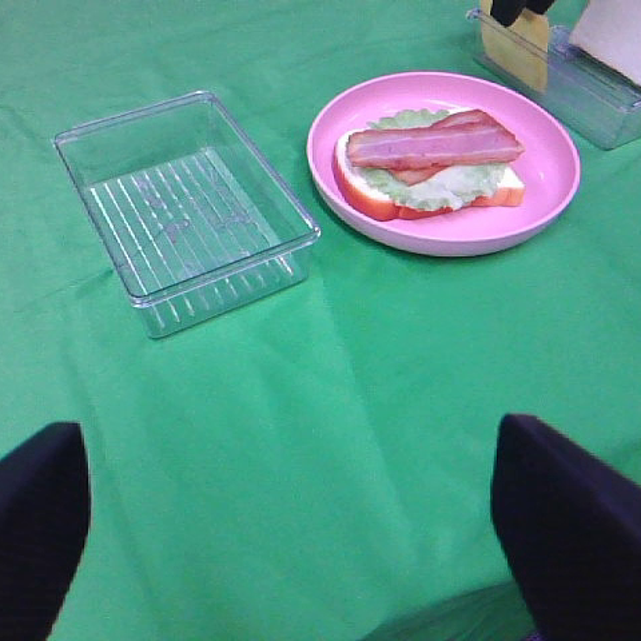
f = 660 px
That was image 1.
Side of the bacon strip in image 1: right.
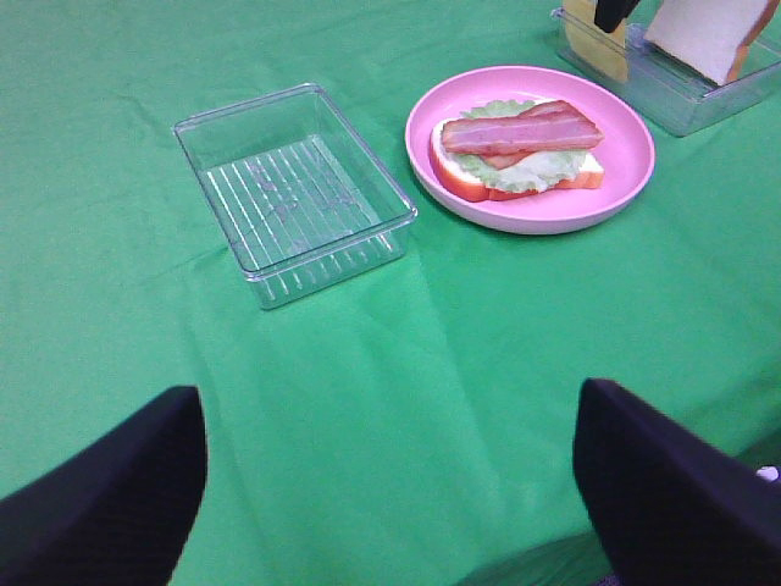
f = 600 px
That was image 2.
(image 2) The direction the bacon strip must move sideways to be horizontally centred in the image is left.
